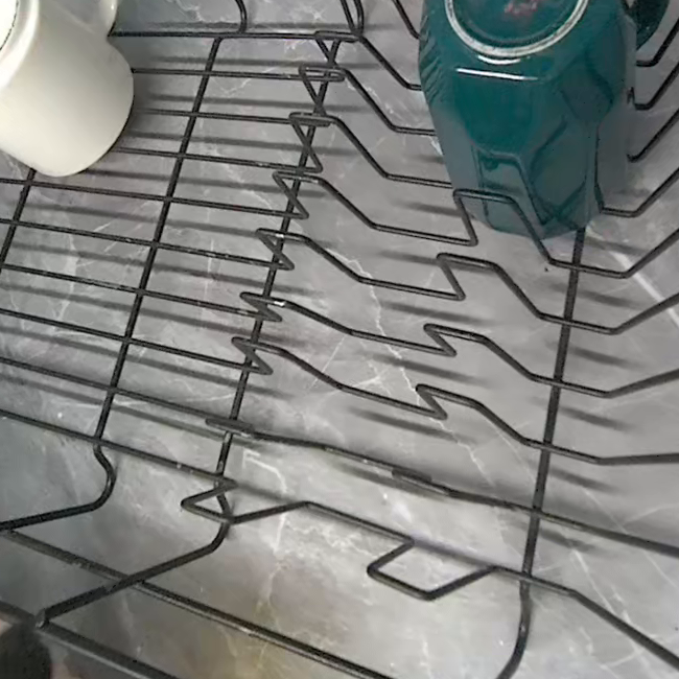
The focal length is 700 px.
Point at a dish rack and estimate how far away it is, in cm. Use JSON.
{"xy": [321, 446], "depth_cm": 33.4}
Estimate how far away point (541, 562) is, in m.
0.300
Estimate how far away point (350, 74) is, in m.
0.412
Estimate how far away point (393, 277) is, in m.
0.359
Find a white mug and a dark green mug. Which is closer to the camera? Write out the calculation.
White mug: at (22, 72), depth ≈ 35.2 cm
Dark green mug: at (537, 32), depth ≈ 22.1 cm
Comparison: 22.1 < 35.2
Answer: dark green mug
